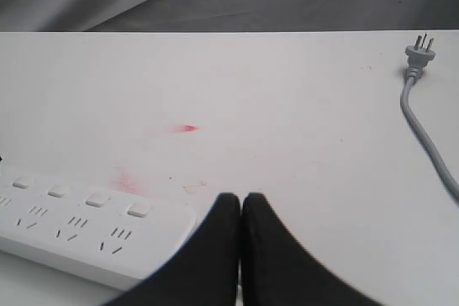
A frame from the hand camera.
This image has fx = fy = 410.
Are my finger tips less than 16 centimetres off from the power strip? no
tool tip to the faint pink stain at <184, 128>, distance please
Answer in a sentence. The separation between the fingertips and the faint pink stain at <184, 128> measures 36.7 centimetres.
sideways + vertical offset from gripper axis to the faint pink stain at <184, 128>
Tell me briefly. Move the gripper 5.7 centimetres left and 9.4 centimetres down.
